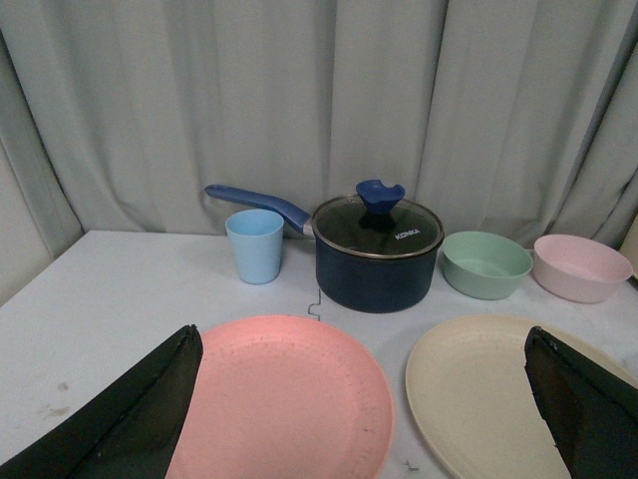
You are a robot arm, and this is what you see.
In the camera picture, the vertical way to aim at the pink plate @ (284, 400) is down.
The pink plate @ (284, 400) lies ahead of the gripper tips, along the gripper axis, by 18 centimeters.
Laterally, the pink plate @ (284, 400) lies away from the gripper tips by 4 centimeters to the left.
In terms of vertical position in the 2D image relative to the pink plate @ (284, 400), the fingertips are further up.
